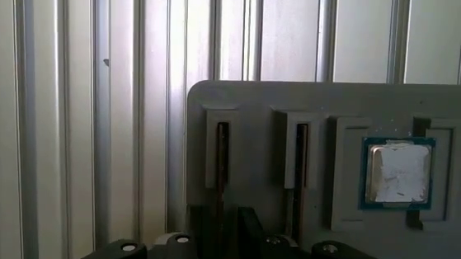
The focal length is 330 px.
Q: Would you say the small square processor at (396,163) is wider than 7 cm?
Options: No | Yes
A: No
